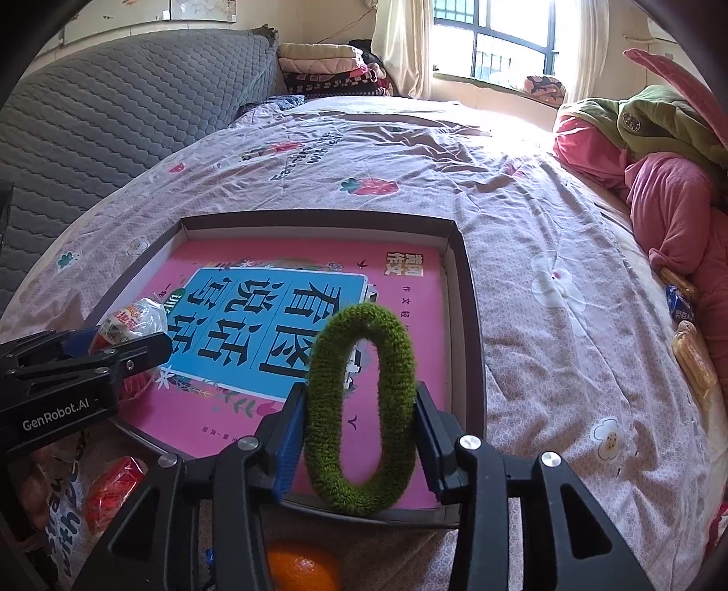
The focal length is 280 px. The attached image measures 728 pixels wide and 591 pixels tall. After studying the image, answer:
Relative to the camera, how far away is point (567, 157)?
51.1 cm

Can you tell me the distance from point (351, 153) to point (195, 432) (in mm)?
465

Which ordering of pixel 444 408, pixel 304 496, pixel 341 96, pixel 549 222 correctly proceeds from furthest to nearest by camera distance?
pixel 341 96 > pixel 549 222 > pixel 444 408 > pixel 304 496

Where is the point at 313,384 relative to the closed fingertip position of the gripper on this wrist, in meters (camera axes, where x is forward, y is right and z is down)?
(-0.026, -0.019, -0.011)

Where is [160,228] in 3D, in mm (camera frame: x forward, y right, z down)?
(290, -269, -121)

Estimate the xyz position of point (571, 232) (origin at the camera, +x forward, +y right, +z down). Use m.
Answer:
(0.277, 0.276, -0.113)

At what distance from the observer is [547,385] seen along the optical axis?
150 millimetres

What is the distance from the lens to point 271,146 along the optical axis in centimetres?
47.2

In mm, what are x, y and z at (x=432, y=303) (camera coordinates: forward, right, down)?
(194, 50, -11)

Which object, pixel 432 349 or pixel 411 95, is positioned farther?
pixel 411 95

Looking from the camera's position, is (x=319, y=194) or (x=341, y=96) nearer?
(x=319, y=194)

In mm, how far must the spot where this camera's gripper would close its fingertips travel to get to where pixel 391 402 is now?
34

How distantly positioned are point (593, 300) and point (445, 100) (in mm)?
2632

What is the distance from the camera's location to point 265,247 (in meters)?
0.253

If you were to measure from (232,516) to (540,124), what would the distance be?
121.87 inches

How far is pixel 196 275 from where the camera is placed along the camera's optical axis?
0.765ft

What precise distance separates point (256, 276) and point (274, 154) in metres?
0.351

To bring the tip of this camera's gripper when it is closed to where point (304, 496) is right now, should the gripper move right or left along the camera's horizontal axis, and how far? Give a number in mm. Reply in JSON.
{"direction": "left", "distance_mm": 28}

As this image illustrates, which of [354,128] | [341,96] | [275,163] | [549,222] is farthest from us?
[341,96]

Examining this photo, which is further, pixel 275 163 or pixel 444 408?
pixel 275 163

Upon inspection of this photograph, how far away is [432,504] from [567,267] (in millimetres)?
266

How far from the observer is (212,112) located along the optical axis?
2.569ft

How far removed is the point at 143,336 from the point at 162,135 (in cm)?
95.4

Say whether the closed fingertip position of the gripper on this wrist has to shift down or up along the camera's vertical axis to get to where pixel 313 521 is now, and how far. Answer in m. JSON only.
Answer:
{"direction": "down", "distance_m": 0.060}

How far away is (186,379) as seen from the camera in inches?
6.09

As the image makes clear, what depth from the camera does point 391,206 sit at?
0.307 meters

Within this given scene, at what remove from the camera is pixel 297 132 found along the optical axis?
53.5cm
